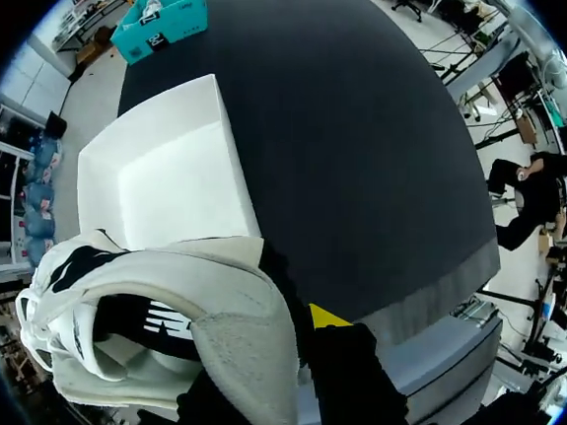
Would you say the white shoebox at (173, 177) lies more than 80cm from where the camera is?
no
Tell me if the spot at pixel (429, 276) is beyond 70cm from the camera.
no
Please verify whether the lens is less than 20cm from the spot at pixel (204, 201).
no
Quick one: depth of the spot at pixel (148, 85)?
The spot at pixel (148, 85) sits about 41.2cm away.
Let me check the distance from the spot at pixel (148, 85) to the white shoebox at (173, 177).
I get 33.0cm.
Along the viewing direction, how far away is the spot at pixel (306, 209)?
The depth is 38.7cm.
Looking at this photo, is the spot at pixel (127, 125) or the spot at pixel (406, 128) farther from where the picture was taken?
Probably the spot at pixel (406, 128).
